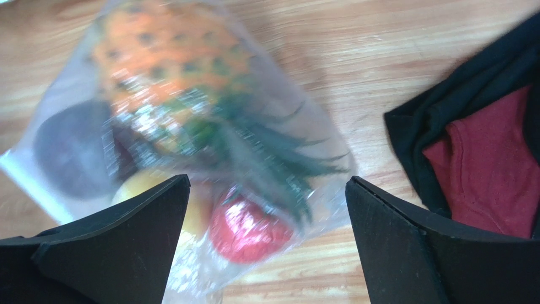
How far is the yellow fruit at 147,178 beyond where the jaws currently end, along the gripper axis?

1.3 inches

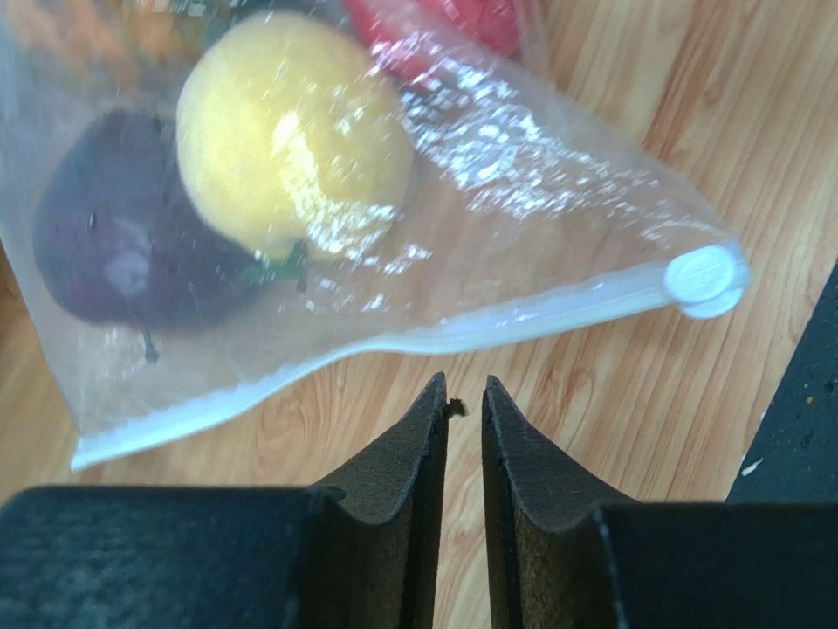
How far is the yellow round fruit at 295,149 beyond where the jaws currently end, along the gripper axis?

2.4 inches

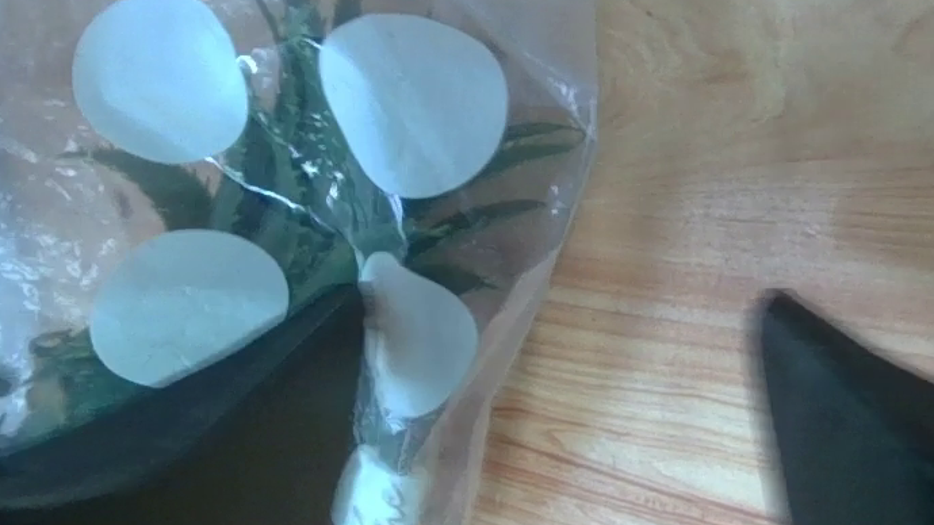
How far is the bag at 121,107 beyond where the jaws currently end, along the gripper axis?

0.8 inches

